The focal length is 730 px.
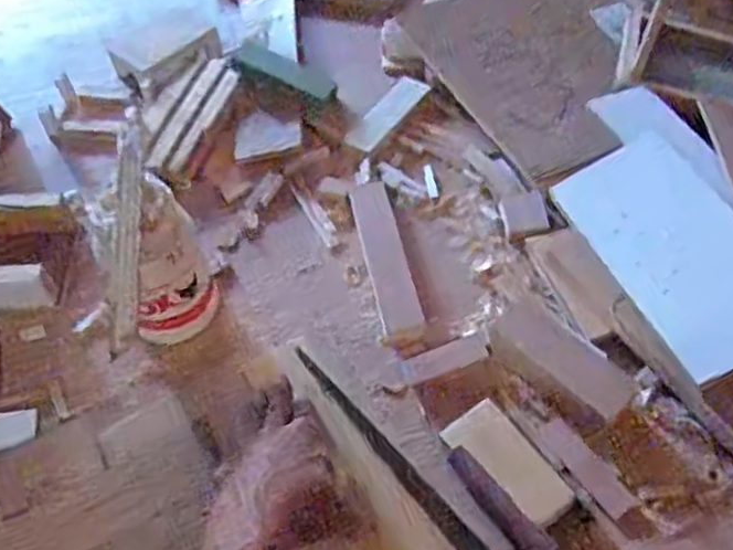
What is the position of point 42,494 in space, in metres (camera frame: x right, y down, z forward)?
(-0.241, 0.163, 0.551)

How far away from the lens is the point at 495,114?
776 mm

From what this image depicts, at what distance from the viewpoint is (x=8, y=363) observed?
0.64 metres

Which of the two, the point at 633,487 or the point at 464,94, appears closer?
the point at 633,487

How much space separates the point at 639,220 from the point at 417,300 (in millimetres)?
207

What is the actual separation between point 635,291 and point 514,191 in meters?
0.17

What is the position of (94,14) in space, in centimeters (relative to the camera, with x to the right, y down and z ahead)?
(-36.4, -34.8, 98.6)

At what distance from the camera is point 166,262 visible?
576 mm

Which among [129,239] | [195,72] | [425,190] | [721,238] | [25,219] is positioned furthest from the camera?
[195,72]

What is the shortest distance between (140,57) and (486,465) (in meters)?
0.62

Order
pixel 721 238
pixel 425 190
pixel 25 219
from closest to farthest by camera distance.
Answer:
pixel 721 238, pixel 25 219, pixel 425 190

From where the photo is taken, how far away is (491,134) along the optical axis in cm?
76.7

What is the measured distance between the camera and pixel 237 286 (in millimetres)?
683

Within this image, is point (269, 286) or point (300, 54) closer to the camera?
point (269, 286)

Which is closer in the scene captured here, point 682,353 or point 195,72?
point 682,353

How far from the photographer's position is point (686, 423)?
0.57 metres

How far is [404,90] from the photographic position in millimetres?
817

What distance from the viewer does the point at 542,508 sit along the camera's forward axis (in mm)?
535

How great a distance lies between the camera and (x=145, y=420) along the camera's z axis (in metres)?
0.59

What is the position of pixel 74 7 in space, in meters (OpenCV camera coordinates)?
(-0.395, -0.363, 0.998)

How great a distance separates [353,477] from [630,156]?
1.292 feet

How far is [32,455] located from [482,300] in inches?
15.43

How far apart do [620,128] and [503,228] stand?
0.483 feet
